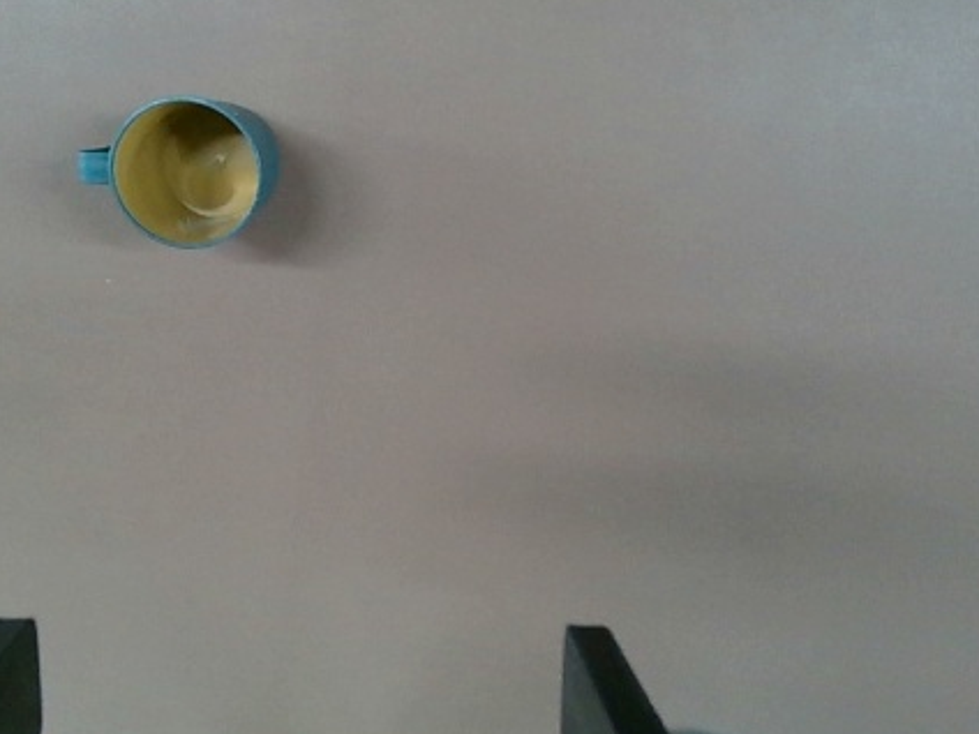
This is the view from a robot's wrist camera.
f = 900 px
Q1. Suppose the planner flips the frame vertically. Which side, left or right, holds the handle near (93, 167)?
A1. left

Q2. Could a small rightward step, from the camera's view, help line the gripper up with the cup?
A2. no

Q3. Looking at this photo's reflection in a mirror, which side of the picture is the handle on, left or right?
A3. right

